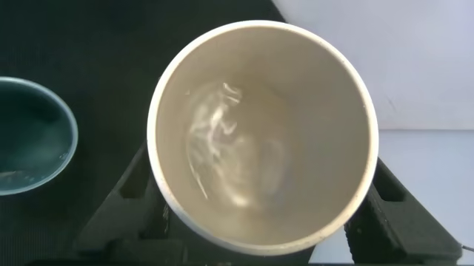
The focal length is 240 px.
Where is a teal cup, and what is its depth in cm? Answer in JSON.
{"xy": [38, 125], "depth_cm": 22.3}
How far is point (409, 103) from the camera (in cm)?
43.1
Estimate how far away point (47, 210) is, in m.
0.235
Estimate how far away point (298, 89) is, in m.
0.105
